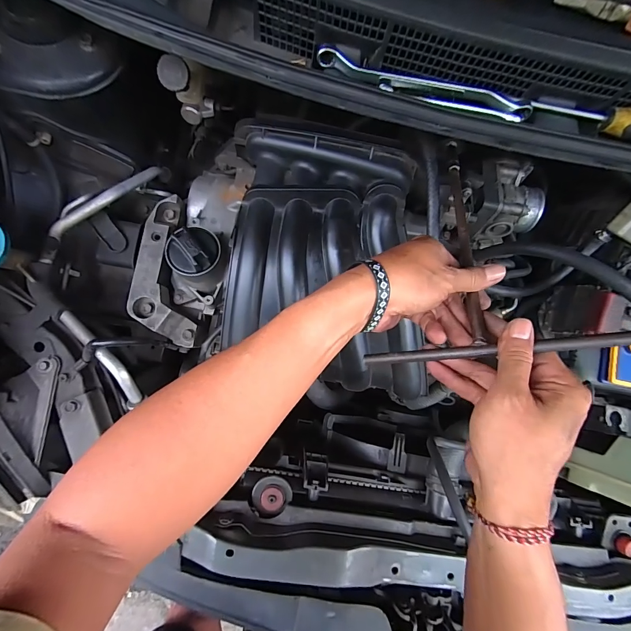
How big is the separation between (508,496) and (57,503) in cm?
27.8

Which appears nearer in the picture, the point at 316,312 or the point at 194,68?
the point at 316,312

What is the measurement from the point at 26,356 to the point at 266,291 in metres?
0.319

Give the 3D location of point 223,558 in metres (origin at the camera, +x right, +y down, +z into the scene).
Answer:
(-0.113, 0.297, 0.409)

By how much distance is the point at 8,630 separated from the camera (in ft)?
0.465

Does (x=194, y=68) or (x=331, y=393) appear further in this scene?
(x=331, y=393)

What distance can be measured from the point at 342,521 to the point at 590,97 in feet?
1.855

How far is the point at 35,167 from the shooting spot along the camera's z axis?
528 millimetres

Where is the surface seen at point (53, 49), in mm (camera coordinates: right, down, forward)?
(-314, -320, 402)

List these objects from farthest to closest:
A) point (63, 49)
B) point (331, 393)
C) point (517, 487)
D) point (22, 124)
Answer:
point (331, 393), point (22, 124), point (63, 49), point (517, 487)

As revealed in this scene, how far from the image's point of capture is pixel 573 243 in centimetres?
61.9

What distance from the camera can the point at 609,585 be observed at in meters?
0.449

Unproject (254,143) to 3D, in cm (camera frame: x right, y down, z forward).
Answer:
(-7.8, -22.2, 43.1)

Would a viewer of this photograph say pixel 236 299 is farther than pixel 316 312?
Yes

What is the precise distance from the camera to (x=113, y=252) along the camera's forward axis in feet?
1.664

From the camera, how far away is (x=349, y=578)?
431 millimetres

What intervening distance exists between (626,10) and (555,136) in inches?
4.17

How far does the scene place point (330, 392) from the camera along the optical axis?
0.698 m

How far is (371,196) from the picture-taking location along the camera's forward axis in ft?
1.344

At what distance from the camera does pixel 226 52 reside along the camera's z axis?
29.4cm

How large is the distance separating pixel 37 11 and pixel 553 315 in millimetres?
782

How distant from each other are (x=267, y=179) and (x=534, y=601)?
0.471 meters

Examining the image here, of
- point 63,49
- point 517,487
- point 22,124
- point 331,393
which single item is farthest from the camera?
point 331,393
